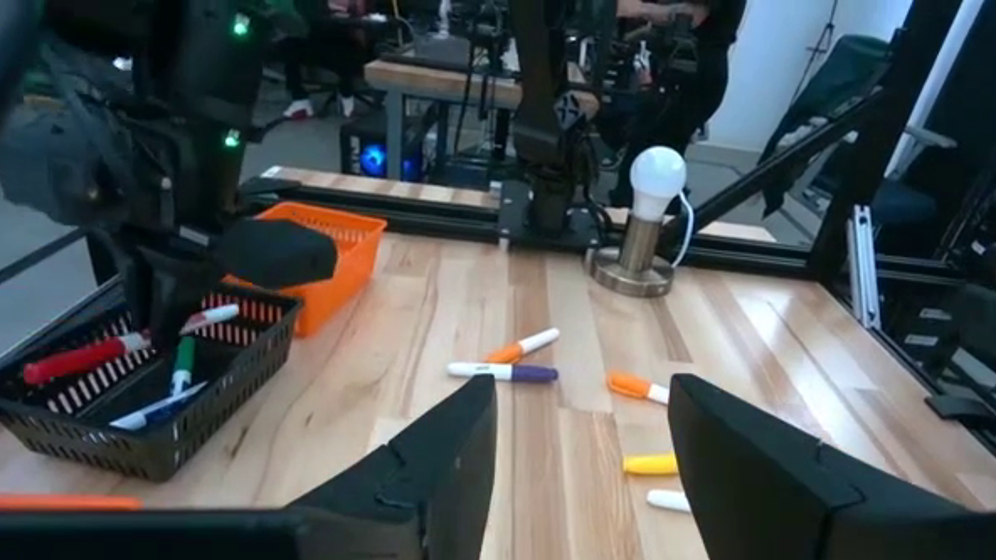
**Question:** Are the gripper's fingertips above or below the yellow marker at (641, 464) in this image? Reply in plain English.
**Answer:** The gripper's fingertips appear above the yellow marker at (641, 464) in the image.

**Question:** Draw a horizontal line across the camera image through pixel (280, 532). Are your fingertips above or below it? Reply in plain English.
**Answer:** In the camera image, the fingertips are above pixel (280, 532).

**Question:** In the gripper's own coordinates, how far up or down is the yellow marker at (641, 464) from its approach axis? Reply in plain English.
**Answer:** The gripper should go 0.172 meters down.

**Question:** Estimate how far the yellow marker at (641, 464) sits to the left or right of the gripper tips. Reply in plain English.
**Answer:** Around 0.059 meters to the right.

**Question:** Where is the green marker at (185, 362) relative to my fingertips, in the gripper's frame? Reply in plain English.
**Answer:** Move 0.266 meters to the left, 0.115 meters down and 0.256 meters forward.

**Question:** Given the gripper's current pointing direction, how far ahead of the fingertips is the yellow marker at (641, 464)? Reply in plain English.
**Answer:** The yellow marker at (641, 464): 0.216 meters.

